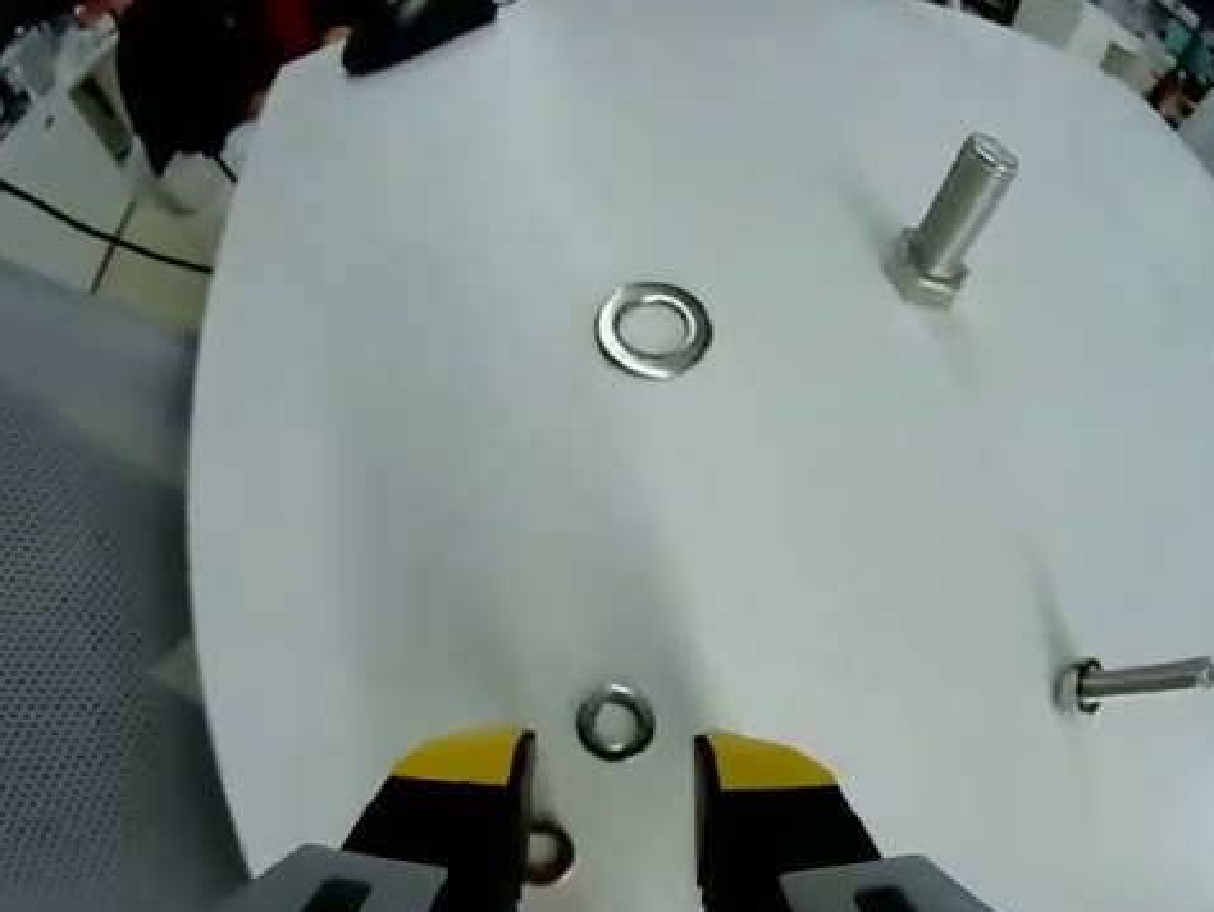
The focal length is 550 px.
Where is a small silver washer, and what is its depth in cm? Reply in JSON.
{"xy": [669, 362], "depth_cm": 15.6}
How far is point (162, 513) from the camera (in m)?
0.158
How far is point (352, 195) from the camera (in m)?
0.195
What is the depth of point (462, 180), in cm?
19.1
